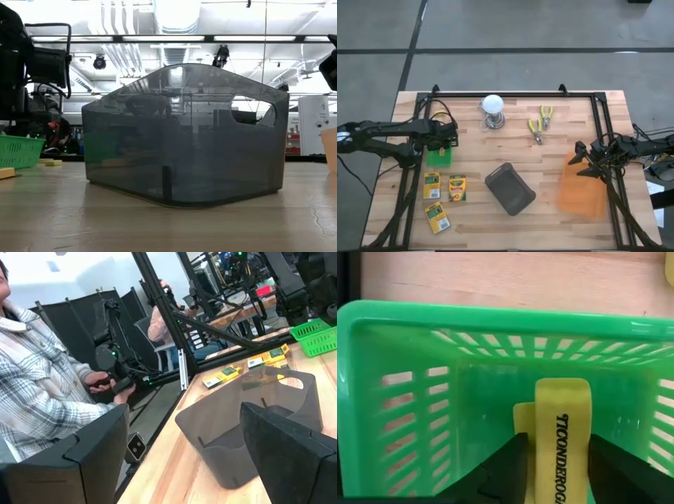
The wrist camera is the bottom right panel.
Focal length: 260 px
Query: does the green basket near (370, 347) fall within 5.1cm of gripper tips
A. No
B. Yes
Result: A
